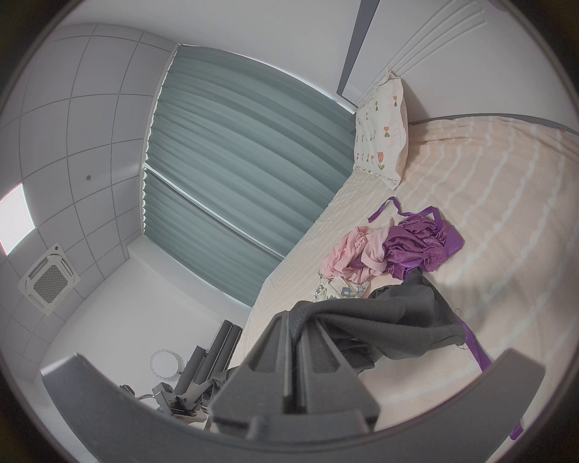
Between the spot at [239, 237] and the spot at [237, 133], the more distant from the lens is the spot at [239, 237].
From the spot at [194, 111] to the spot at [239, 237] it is 1.66 m.
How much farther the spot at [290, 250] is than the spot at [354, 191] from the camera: 1.12 m.
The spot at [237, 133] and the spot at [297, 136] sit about 0.63 m from each other.
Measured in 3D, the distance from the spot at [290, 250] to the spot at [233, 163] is 1.24 m.
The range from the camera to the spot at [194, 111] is 1.32 m.
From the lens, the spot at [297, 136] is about 1.35 m away.
